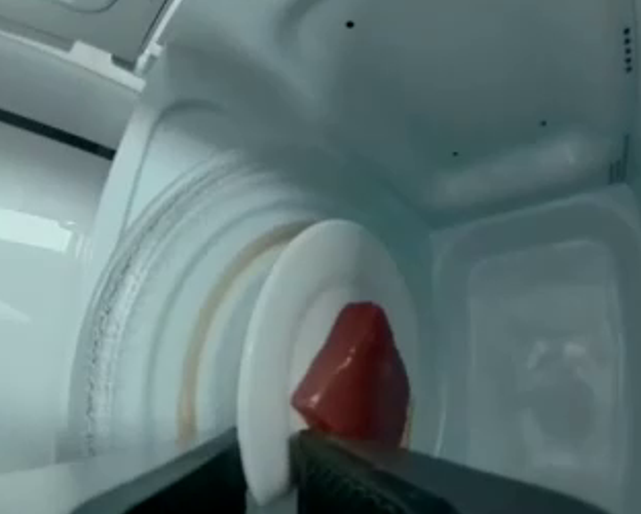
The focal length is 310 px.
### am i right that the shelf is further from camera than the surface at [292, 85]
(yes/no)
No shelf in view

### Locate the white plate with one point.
[284, 334]

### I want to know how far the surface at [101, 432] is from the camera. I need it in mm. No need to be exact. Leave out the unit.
69

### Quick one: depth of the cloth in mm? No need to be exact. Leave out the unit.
Not in the image

